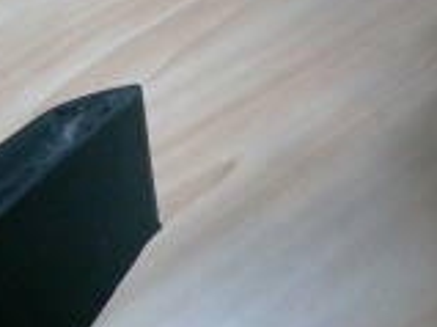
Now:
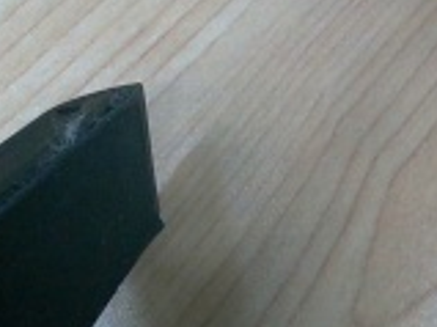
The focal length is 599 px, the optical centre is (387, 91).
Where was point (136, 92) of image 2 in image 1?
on the gripper
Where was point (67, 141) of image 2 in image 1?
on the gripper
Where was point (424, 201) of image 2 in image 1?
out of view
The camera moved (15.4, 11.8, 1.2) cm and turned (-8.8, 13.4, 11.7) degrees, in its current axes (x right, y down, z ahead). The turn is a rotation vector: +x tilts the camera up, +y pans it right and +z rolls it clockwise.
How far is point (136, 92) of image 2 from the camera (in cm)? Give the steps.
Same point in image 1: it moves with the camera, so can't triangulate
Depth ≈ 8.0 cm
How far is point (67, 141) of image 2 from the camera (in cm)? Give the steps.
Same point in image 1: it moves with the camera, so can't triangulate
Depth ≈ 6.9 cm
